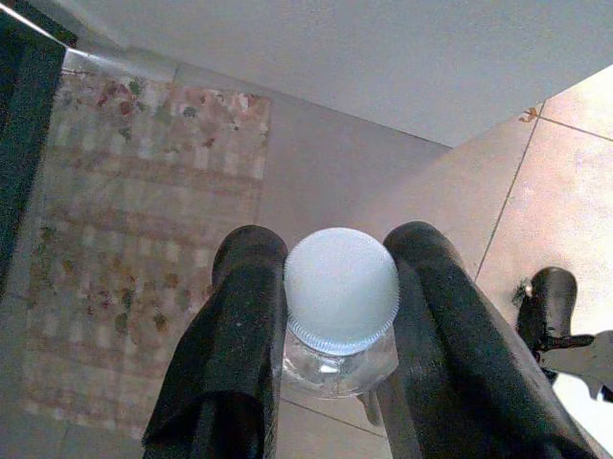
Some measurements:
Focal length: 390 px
Is the distance from the camera to the surface at [424, 59] smaller than the distance from the camera to the patterned rug at [124, 239]? Return a boolean. -> true
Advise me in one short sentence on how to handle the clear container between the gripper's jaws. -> Grip it gently but firmly by its sides and keep it upright.
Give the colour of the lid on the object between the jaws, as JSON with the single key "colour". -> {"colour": "white"}
Give the depth of the surface at [442, 163] relative to the camera. No need to be exact. Tell me briefly. -> The camera is 0.64 m from the surface at [442, 163].
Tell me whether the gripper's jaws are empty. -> No, they're holding something.
